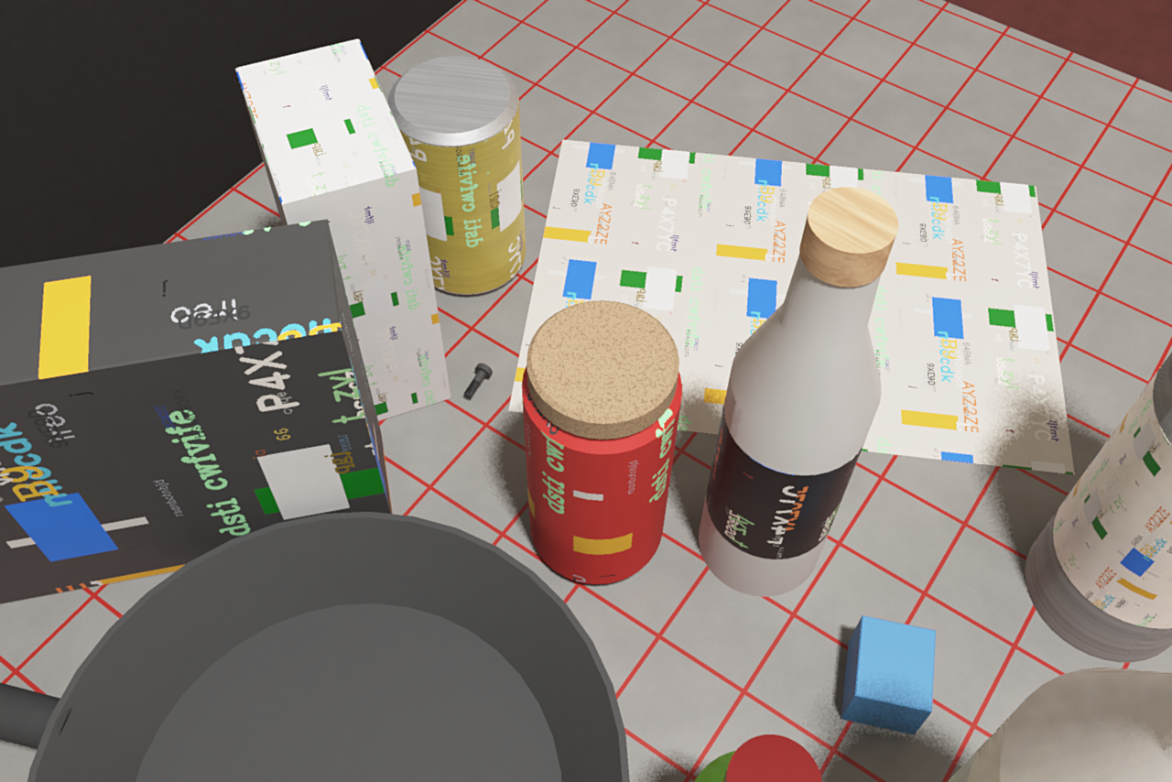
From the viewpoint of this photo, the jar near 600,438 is 17.6 inches away.
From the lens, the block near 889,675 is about 19.6 inches away.
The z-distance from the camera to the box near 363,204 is 19.0 inches.
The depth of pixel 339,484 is 20.7 inches.
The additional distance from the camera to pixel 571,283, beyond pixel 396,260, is 5.8 inches.
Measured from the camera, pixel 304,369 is 17.8 inches away.
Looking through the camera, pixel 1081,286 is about 26.2 inches away.
